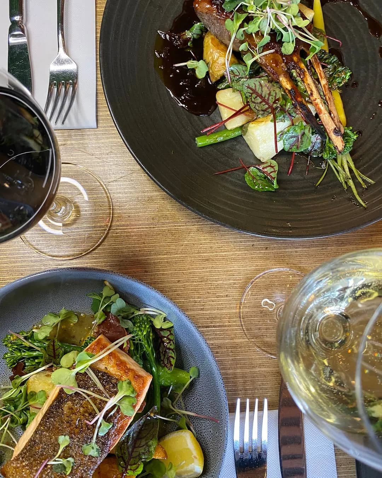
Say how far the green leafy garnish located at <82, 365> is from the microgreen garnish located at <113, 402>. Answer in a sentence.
The actual distance between the green leafy garnish located at <82, 365> and the microgreen garnish located at <113, 402> is close to 3.5 cm.
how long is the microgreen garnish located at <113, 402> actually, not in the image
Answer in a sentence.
The true length of the microgreen garnish located at <113, 402>, not its pixel size, is 6.1 cm.
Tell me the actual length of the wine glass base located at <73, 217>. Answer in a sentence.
The span of the wine glass base located at <73, 217> along its longest direction is 7.8 cm.
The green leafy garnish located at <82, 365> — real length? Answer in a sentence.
The longest measurement of the green leafy garnish located at <82, 365> is around 6.3 cm.
